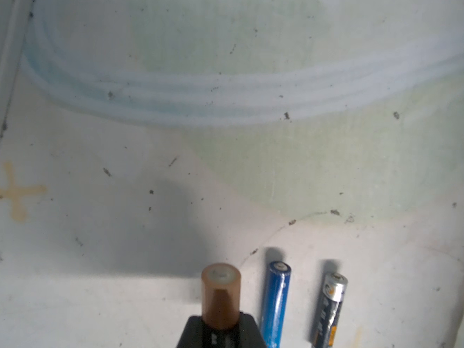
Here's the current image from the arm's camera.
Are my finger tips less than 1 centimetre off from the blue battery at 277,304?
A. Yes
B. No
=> B
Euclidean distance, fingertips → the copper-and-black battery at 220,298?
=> 1.9 centimetres
